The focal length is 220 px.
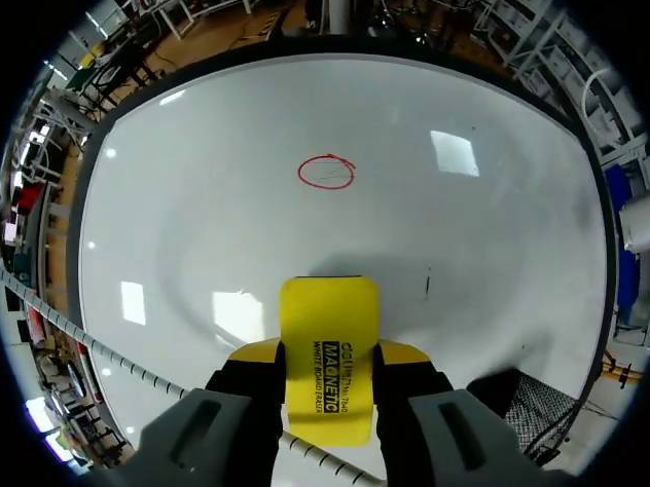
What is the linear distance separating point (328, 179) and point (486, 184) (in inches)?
5.44

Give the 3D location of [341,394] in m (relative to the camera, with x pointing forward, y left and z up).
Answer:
(0.088, -0.008, -0.074)

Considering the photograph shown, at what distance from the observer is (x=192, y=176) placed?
160mm

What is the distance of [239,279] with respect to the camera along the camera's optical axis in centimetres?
14.7

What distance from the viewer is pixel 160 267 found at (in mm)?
152

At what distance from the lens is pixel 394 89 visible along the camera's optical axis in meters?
0.16

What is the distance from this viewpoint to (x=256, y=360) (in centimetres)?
7.8

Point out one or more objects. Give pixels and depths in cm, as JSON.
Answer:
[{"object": "eraser", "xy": [326, 316], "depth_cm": 9.6}, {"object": "red circle", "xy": [326, 172], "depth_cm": 15.2}]

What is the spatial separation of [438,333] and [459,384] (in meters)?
0.06

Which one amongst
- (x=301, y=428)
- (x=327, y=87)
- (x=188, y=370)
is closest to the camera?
(x=301, y=428)

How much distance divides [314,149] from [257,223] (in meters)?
0.07

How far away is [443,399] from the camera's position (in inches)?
1.91

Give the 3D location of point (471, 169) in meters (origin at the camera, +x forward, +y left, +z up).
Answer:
(0.147, -0.125, 0.065)

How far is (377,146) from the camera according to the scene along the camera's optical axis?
153mm

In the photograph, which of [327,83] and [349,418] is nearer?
[349,418]

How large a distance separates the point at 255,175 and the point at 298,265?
77 millimetres

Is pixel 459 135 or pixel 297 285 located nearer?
pixel 297 285

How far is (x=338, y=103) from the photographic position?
16.0 centimetres
